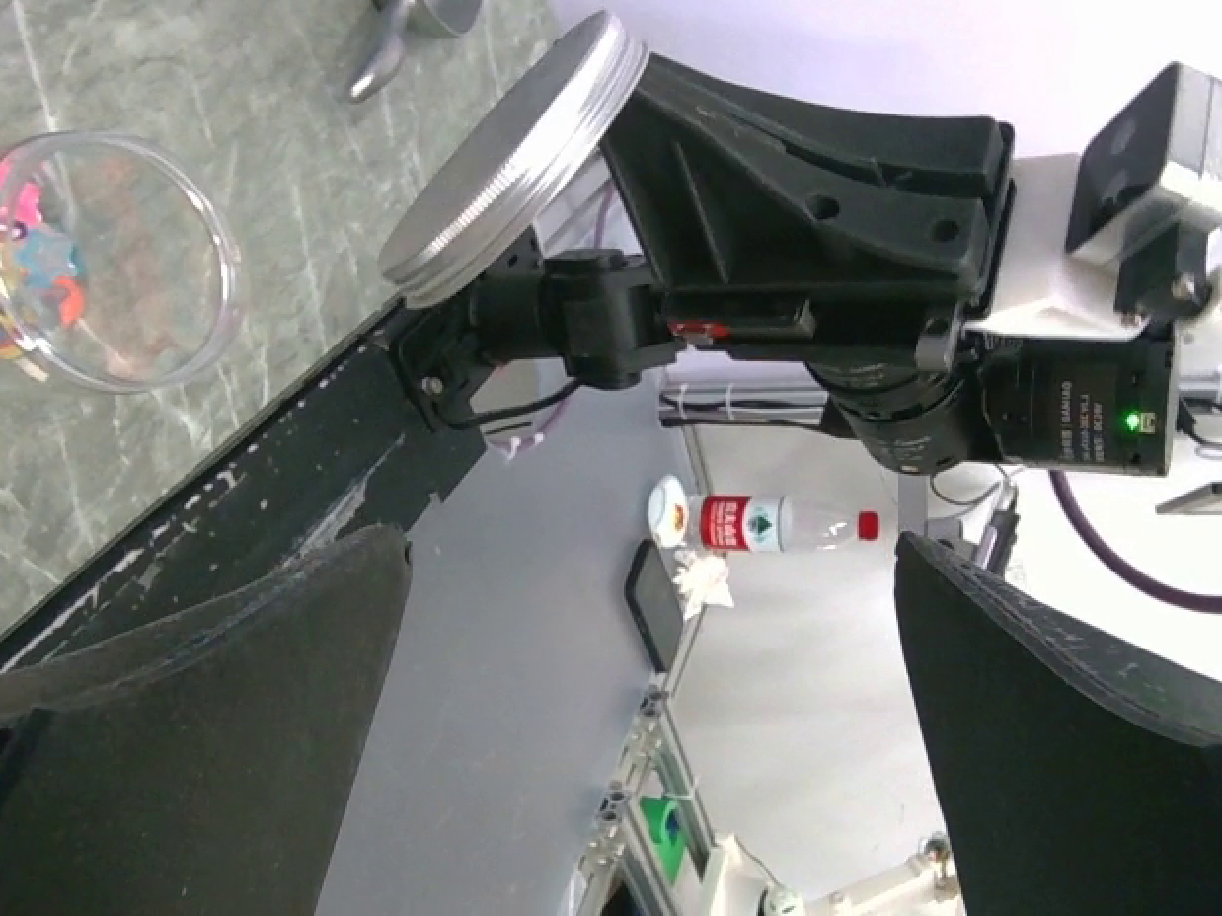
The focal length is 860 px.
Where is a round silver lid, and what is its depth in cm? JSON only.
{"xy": [506, 174], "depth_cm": 17.8}
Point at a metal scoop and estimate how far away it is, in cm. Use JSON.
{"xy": [413, 8], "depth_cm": 53.6}
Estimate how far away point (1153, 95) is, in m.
0.219
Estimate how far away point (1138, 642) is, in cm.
123.4
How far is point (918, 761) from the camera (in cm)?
164.0
